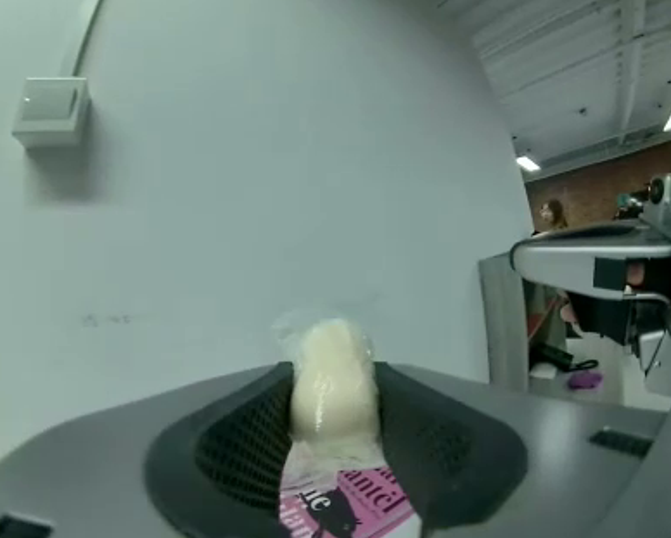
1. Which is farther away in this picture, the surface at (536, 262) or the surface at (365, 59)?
The surface at (365, 59)
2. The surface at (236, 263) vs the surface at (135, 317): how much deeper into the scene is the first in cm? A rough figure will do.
8 cm
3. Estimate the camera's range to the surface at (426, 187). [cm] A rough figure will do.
66 cm
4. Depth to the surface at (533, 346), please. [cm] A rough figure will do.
114 cm
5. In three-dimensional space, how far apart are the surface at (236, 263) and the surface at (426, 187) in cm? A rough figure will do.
54 cm
